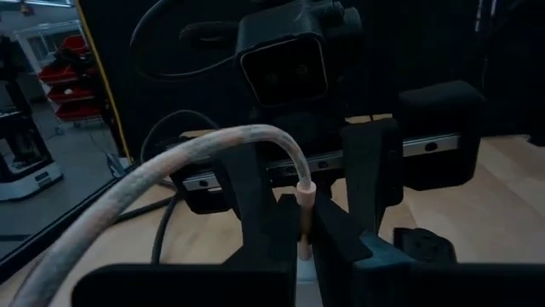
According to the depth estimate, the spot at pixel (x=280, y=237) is 0.069 meters from the camera.
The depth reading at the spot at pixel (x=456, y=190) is 0.420 meters.
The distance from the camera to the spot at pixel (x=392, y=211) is 0.394 meters.
